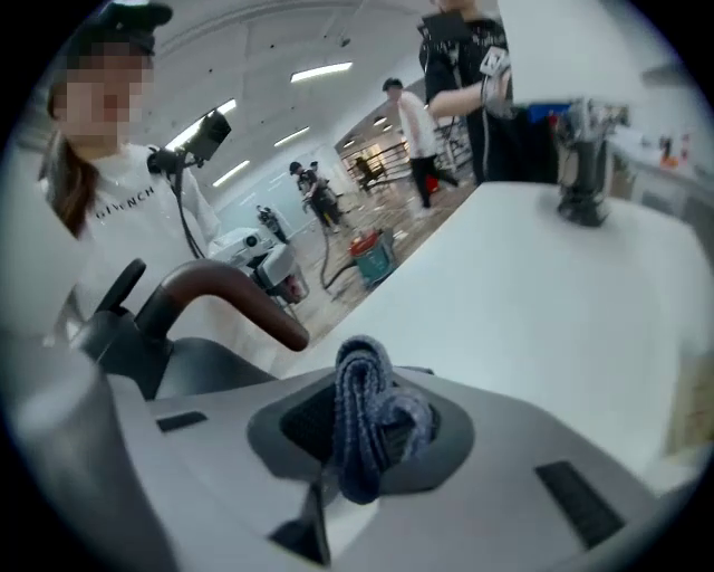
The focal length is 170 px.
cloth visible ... yes
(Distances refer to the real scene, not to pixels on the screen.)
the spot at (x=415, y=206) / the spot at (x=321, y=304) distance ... 2.16m
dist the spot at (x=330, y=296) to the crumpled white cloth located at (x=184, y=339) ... not in this picture
